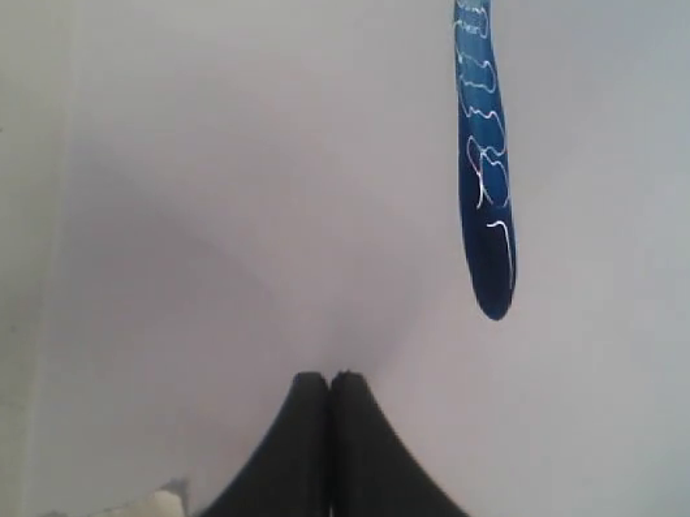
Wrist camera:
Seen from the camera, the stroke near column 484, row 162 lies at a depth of 17.9 centimetres.
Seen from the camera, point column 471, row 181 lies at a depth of 17.6 centimetres.
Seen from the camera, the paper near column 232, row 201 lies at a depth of 14.1 centimetres.
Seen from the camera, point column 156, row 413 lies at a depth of 12.4 centimetres.
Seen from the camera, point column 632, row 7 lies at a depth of 22.8 centimetres.
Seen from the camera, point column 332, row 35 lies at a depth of 16.3 centimetres.
